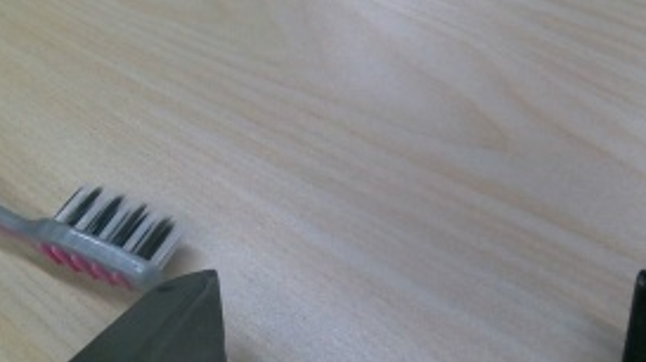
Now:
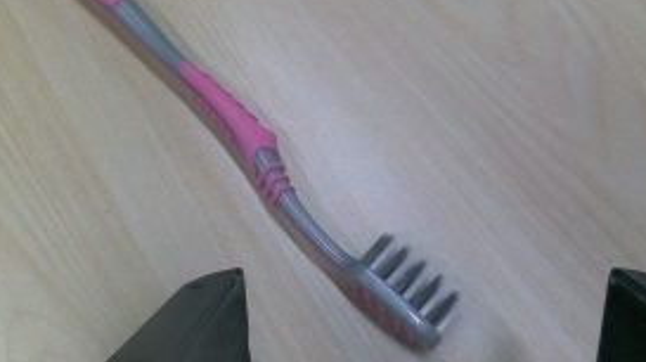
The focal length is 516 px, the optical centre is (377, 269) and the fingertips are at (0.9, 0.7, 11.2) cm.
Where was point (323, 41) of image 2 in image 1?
[3, 49]
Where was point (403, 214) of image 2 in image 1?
[114, 175]
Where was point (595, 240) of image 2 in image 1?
[330, 137]
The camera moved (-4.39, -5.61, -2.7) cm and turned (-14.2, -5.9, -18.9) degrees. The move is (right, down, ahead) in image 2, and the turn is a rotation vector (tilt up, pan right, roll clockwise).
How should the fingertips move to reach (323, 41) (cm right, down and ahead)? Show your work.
Match in image 1: (3, 49)
Lens distortion: small
Without the rotation = (3, 49) rotated by (14.2, 5.9, 18.9) degrees = (141, -222)
Disparity in y = -222 - 41 = -263 px
Pixels from centre = -222 - 269 = -491 px
Depth = (focal length * move down - pixels from centre * move ahead) / disparity = (516 * (-5.61) - (-491) * (-2.7)) / (-263) = (-2894.76 - 1325.7) / (-263) = -4220.46 / (-263) = 16.0 cm
Right of the camera = (x - centre x) * depth / focal length = (323 - 377) * 16.0 / 516 = -1.7 cm
Down from the camera = (y - centre y) * depth / focal length = (41 - 269) * 16.0 / 516 = -7.1 cm
From the fingertips = (right, down, depth) - fingertips = (-1.7, -7.1, 16.0) - (0.9, 0.7, 11.2) = (-2.6, -7.8, 4.8) cm
Is that point where the fingertips would close? no
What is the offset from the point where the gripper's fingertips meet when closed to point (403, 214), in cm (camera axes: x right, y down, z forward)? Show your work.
Match in image 1: (114, 175)
Lens distortion: small
Without the rotation = (114, 175) rotated by (14.2, 5.9, 18.9) degrees = (223, -36)
Disparity in y = -36 - 214 = -250 px
Pixels from centre = -36 - 269 = -305 px
Depth = (focal length * move down - pixels from centre * move ahead) / disparity = (516 * (-5.61) - (-305) * (-2.7)) / (-250) = (-2894.76 - 823.5) / (-250) = -3718.26 / (-250) = 14.9 cm
Right of the camera = (x - centre x) * depth / focal length = (403 - 377) * 14.9 / 516 = 0.8 cm
Down from the camera = (y - centre y) * depth / focal length = (214 - 269) * 14.9 / 516 = -1.6 cm
From the fingertips = (right, down, depth) - fingertips = (0.8, -1.6, 14.9) - (0.9, 0.7, 11.2) = (-0.1, -2.3, 3.7) cm
Is that point where the fingertips would close? no
